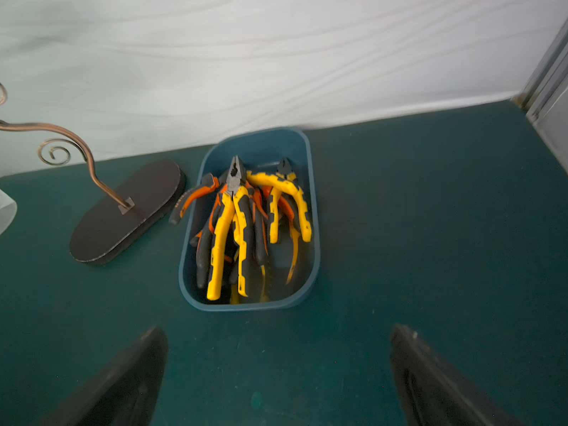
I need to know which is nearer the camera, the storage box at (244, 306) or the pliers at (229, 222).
The storage box.
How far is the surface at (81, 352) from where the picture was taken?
About 12.4 in.
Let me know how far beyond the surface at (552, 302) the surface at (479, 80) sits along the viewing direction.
About 4.6 in.
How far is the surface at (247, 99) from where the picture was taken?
About 16.8 in.
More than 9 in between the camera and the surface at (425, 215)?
Yes.
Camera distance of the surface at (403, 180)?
About 14.8 in.
